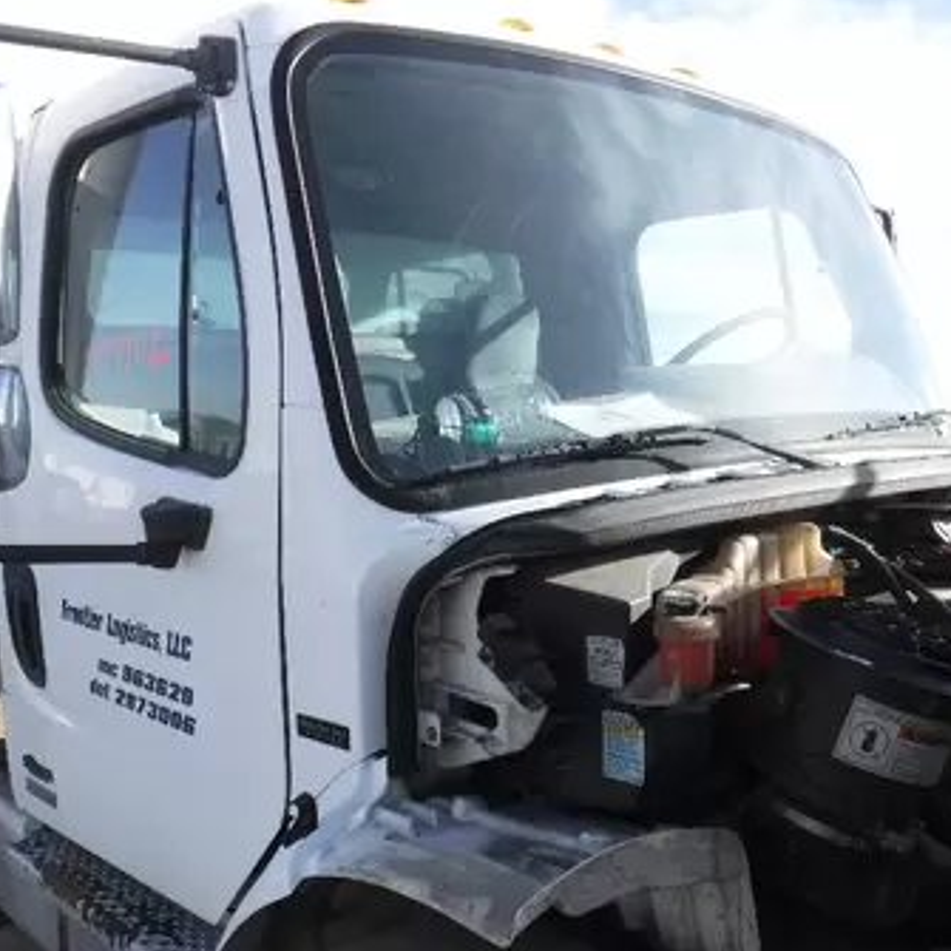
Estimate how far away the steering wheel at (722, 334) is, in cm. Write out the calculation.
Edge pixels: (665, 363), (782, 311)
Real span ≈ 28.5 cm
Span in pixels = √((782 - 665)² + (363 - 311)²) = 128 px
Focal length ≈ 1340 px
Depth = focal length × real span / span in pixels = 1340 × 28.5 / 128 = 298.4 cm
